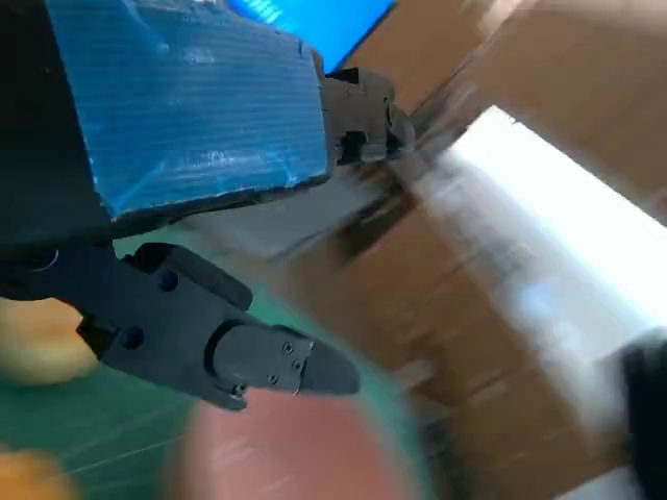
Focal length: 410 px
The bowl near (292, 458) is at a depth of 13.7 inches.
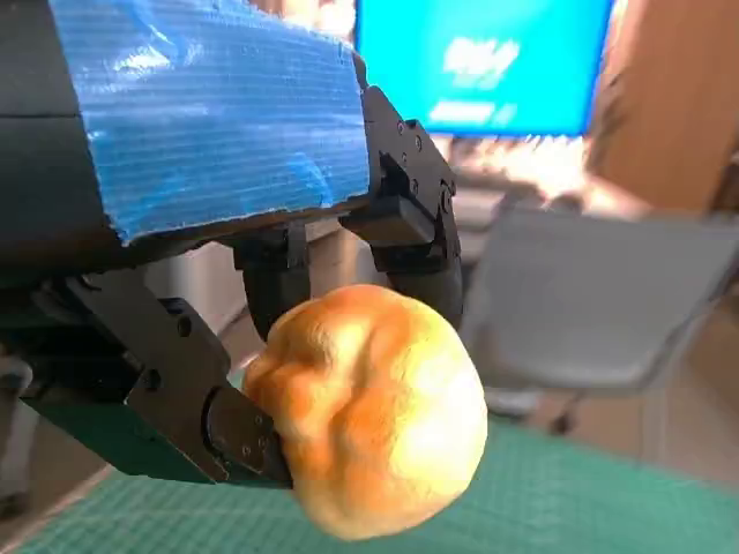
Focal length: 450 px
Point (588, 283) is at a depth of 30.7 inches.
